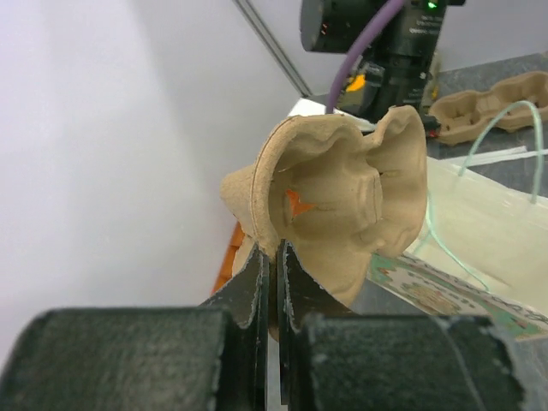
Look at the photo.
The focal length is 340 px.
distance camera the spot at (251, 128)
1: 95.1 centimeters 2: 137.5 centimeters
1
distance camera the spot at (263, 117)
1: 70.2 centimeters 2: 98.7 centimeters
2
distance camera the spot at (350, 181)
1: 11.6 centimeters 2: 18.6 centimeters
2
